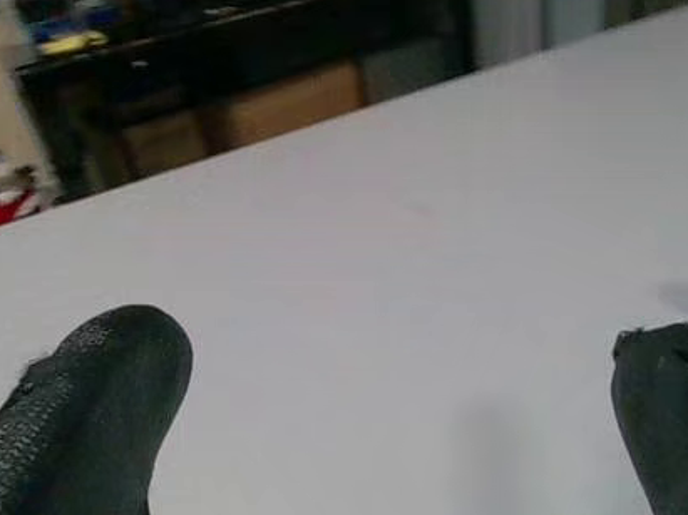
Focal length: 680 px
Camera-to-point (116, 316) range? Around 8.6 centimetres
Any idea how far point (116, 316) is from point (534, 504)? Around 18.2 centimetres
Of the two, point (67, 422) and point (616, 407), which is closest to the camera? Point (67, 422)
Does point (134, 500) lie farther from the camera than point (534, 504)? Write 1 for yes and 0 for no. 0
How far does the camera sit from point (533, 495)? Around 22.8 centimetres
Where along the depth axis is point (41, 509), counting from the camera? Around 6.1 centimetres
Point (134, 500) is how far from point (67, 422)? Around 1.8 centimetres
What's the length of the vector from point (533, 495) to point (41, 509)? Around 19.9 centimetres
